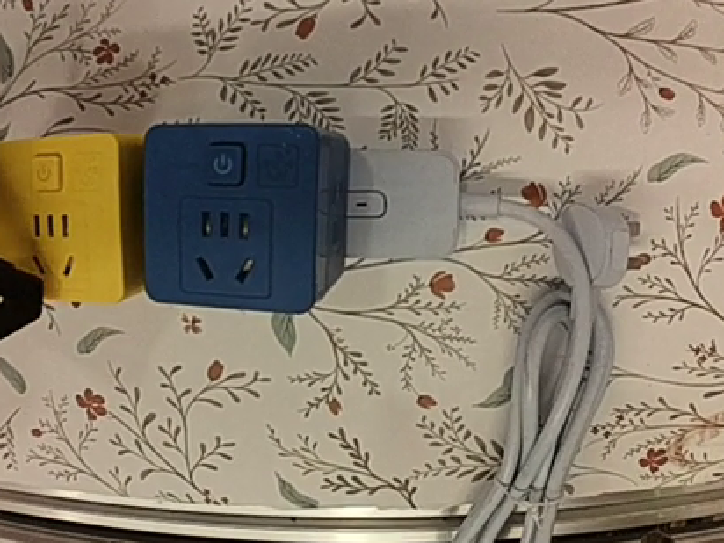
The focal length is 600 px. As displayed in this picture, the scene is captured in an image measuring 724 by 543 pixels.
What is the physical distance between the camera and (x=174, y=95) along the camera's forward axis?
0.875 feet

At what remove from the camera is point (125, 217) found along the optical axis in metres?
0.19

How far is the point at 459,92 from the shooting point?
253mm

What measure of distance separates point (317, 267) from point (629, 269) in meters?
0.15

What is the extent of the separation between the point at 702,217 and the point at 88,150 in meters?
0.26

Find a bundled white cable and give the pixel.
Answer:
[550,415]

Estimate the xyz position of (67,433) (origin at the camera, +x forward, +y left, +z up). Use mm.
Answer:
(306, 168, -92)

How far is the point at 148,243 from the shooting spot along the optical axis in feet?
0.62

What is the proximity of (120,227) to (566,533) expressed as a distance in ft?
0.86

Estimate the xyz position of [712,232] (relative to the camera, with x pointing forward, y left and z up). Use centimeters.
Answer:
(25.1, -16.6, 1.8)

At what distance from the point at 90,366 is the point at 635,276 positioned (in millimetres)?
278

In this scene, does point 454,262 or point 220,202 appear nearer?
point 220,202

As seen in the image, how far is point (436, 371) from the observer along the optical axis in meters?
0.28

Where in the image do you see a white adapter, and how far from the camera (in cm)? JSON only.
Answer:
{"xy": [401, 204], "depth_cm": 24.6}

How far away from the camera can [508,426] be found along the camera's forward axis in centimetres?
26.1

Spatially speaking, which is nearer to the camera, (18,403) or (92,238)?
(92,238)

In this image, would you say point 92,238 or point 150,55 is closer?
point 92,238

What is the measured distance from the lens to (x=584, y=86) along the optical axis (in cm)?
24.6

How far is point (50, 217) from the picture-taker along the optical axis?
0.19 metres
